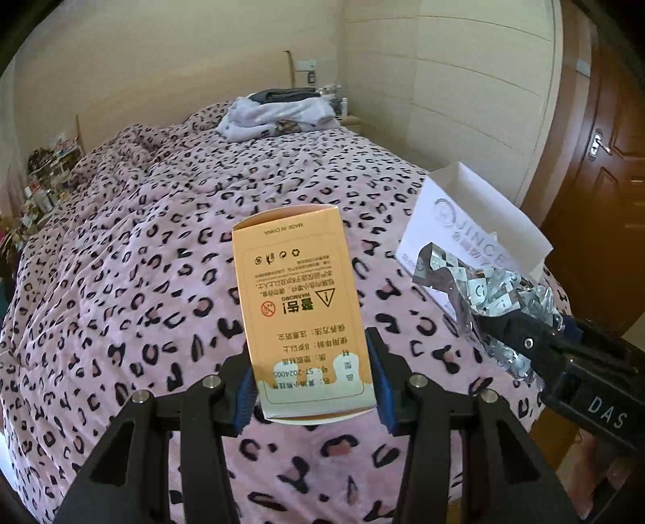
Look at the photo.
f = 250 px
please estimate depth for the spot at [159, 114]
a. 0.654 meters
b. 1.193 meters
b
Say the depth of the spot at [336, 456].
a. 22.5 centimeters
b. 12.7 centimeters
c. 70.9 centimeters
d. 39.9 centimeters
a
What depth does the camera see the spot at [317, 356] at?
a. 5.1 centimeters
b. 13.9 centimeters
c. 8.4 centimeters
c
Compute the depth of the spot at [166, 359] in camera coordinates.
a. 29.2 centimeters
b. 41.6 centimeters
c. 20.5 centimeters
a
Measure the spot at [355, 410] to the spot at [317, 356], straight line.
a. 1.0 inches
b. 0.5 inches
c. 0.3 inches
a
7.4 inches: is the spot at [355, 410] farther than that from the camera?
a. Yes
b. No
b
